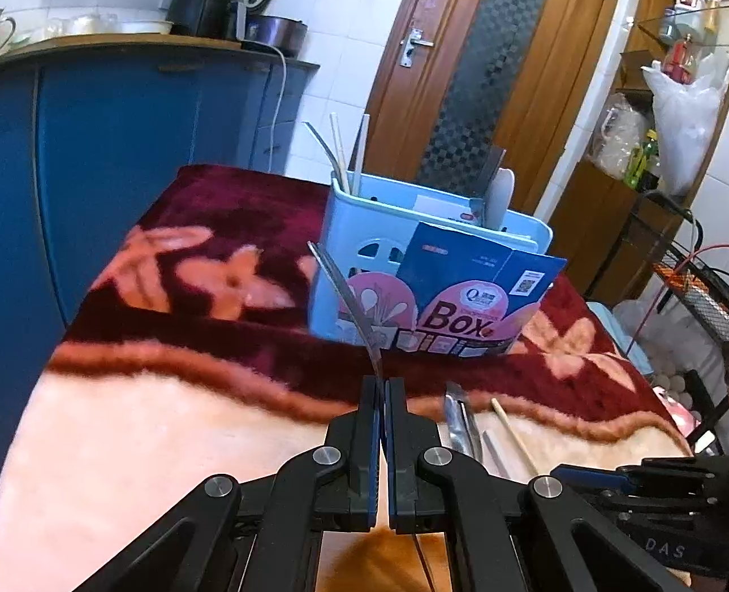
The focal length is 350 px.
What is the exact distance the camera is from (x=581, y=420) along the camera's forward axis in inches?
9.47

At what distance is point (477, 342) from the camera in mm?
266

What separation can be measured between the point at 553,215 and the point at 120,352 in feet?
4.943

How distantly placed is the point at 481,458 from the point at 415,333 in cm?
10.0

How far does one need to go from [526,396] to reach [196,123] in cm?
90.0

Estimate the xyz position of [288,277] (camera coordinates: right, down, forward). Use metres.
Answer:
(-0.066, -0.016, 0.300)

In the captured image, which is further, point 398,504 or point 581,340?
point 581,340

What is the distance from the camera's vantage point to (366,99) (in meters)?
1.327

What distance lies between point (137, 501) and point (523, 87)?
1612mm

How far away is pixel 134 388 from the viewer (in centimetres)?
16.9

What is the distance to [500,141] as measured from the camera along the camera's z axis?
4.285 feet

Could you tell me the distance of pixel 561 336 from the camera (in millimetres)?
370

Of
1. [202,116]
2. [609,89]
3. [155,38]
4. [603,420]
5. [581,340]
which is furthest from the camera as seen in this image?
[609,89]

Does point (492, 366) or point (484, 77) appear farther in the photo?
point (484, 77)

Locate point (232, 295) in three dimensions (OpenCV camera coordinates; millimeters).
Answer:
(-109, 0, 276)

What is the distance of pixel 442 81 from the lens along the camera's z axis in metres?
1.209

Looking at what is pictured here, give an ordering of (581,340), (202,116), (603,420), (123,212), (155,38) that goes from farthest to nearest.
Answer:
(202,116)
(123,212)
(155,38)
(581,340)
(603,420)

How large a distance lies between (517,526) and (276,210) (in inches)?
15.49

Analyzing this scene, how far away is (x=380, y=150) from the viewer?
1.415 m

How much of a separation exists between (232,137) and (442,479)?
110.9 cm

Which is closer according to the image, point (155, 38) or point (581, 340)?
point (581, 340)

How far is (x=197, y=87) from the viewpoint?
660mm

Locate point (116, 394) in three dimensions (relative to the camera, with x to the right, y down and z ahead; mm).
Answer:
(-146, 57, 161)
